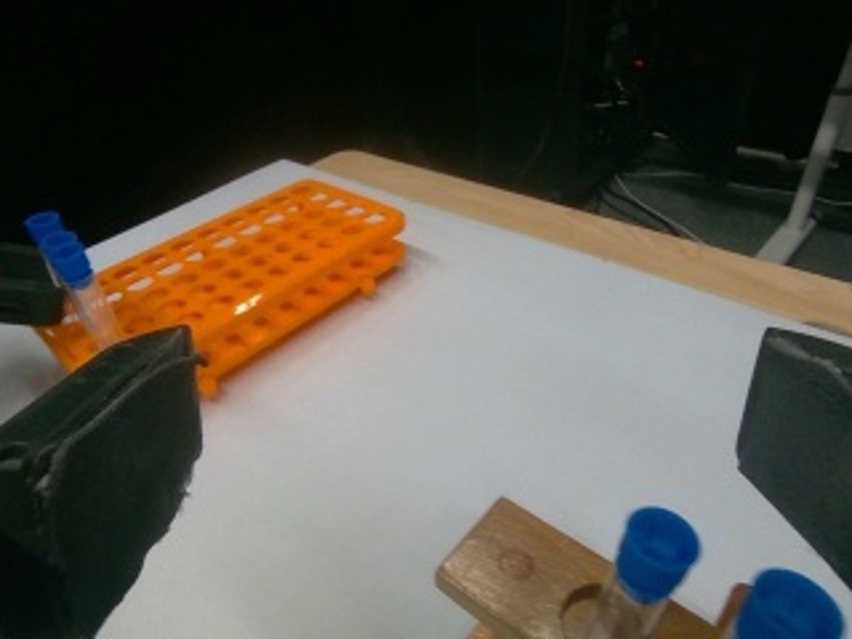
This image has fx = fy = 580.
<question>closer to camera: the blue cap at pixel column 658, row 552 or the wooden stand? Reply in plain English.</question>
<answer>Out of the blue cap at pixel column 658, row 552 and the wooden stand, closest to the camera is the blue cap.</answer>
<question>In the real world, how long is the blue cap at pixel column 658, row 552? Reply in plain English.</question>
<answer>Taking its longest dimension, the blue cap at pixel column 658, row 552 measures about 21 millimeters.</answer>
<question>Can you tell how far the orange rack is from the camera? Reply in plain English.</question>
<answer>The camera sees the orange rack at a depth of 382 millimeters.</answer>
